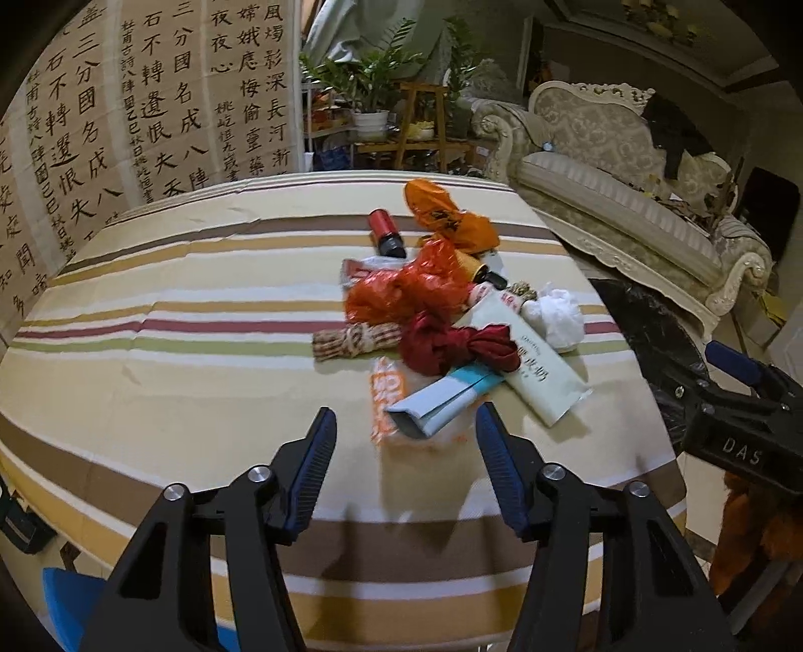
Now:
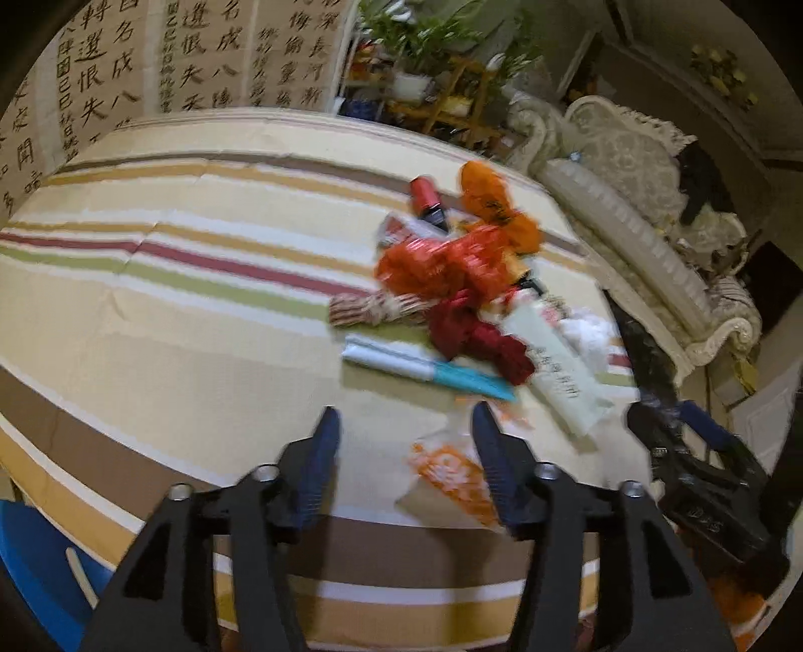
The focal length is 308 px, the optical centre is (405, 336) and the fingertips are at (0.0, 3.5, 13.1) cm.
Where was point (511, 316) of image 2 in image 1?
[473, 314]
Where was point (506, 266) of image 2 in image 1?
[464, 269]
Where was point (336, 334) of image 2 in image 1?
[320, 366]
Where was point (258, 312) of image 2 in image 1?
[250, 358]
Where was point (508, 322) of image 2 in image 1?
[471, 322]
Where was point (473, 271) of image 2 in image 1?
[429, 287]
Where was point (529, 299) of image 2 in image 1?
[486, 292]
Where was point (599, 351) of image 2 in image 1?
[570, 323]
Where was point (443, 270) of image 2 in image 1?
[401, 294]
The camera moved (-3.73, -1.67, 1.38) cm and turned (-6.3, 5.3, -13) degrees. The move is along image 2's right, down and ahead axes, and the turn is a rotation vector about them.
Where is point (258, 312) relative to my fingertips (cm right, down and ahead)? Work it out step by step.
Same point in image 1: (250, 358)
Lens distortion: too large to triangulate
Depth ~ 15.4 cm
Right of the camera ~ -8.0 cm
Down from the camera ~ -1.3 cm
Offset = (right, down, depth) - fingertips = (-8.0, -1.3, 15.4) - (0.0, 3.5, 13.1) = (-8.0, -4.8, 2.3) cm
Between the fingers? no
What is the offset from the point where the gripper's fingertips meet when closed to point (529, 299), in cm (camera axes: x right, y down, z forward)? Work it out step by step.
Same point in image 1: (486, 292)
Lens distortion: too large to triangulate
Depth ~ 18.9 cm
Right of the camera ~ 8.1 cm
Down from the camera ~ -2.4 cm
Offset = (right, down, depth) - fingertips = (8.1, -2.4, 18.9) - (0.0, 3.5, 13.1) = (8.1, -5.9, 5.8) cm
Between the fingers? no
